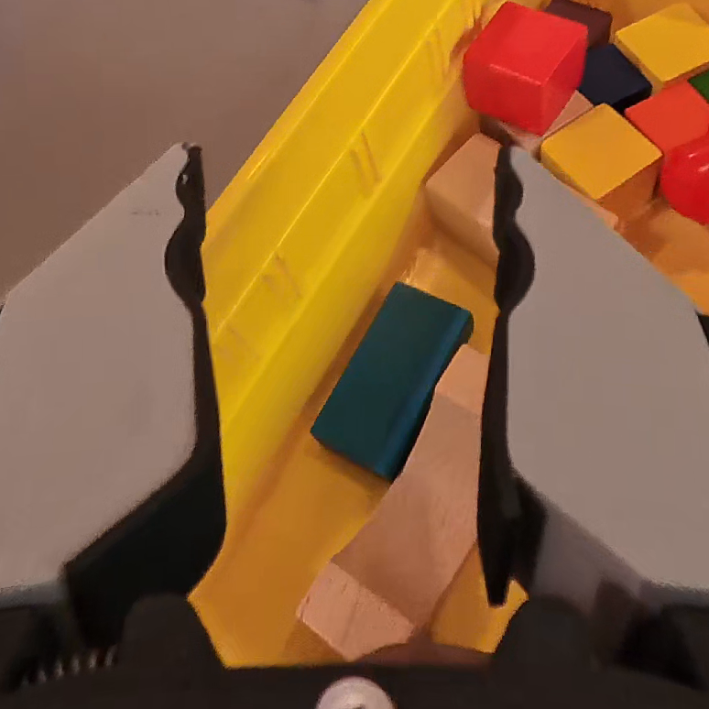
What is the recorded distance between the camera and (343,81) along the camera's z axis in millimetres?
196

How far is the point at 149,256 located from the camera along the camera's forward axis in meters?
0.100

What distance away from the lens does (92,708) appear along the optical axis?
0.183 ft

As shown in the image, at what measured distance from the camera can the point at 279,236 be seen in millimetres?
204

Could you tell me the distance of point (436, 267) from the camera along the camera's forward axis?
274 mm

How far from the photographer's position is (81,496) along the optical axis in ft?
0.239

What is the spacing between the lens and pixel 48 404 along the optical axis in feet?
0.265
